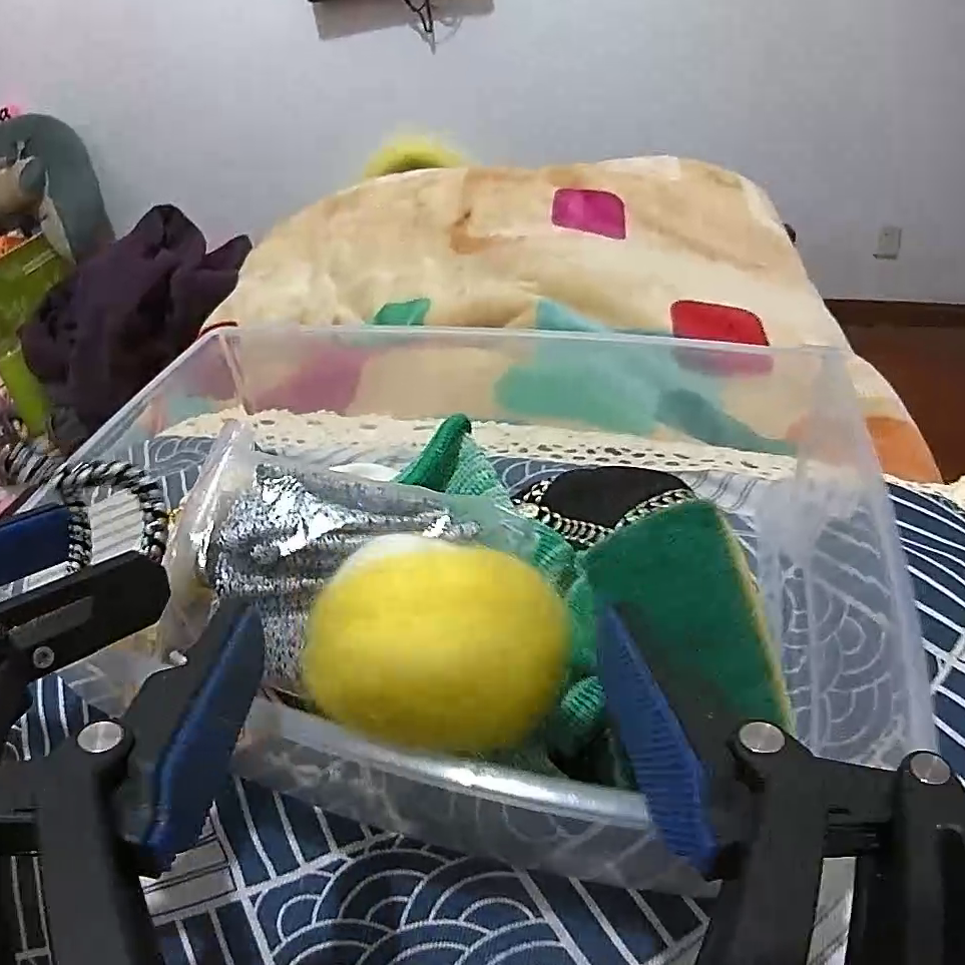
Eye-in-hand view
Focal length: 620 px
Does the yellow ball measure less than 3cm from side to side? Nope
